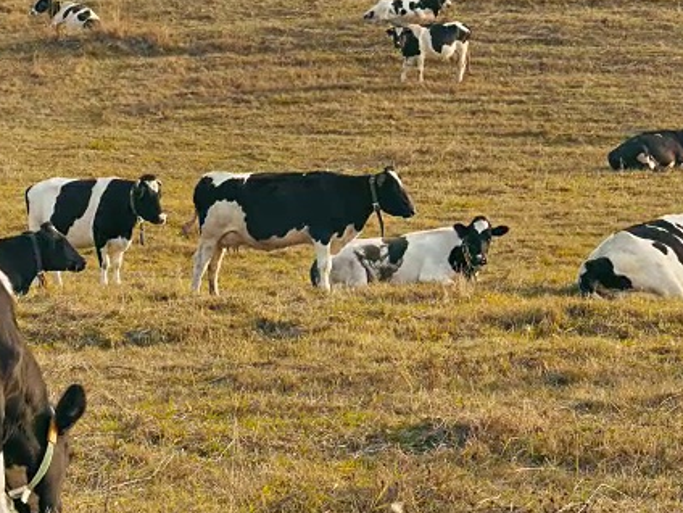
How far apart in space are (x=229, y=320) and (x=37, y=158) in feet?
65.1

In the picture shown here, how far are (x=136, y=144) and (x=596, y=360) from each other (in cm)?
2368

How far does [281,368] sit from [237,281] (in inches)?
328

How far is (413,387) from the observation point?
10.5 m

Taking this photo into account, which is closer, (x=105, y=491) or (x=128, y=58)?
(x=105, y=491)

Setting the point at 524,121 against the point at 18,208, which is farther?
the point at 524,121

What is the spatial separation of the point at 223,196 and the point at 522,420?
993 cm

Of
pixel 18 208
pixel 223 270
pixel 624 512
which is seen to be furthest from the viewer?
pixel 18 208

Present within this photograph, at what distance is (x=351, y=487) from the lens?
303 inches

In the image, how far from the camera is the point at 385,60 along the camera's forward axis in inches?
1619

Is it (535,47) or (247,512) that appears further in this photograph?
(535,47)

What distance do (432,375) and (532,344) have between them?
1.39 m

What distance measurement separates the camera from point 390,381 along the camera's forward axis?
35.1 ft

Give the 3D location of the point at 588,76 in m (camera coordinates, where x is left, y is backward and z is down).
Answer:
(-6.98, -39.20, -5.07)

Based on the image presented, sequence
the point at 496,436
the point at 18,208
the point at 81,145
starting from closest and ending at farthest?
1. the point at 496,436
2. the point at 18,208
3. the point at 81,145

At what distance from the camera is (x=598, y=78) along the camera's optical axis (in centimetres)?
3907

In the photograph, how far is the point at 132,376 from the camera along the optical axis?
11.0 m

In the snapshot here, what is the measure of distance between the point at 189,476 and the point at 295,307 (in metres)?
5.66

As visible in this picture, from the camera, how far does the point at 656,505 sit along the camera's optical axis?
24.4 feet

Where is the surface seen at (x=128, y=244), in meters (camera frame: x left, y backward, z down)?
(3.14, -20.36, -0.18)

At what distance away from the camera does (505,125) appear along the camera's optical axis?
35.1m

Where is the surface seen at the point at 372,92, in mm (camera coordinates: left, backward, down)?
(-869, -38394, -4523)

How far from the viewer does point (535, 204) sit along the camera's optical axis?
26501 millimetres
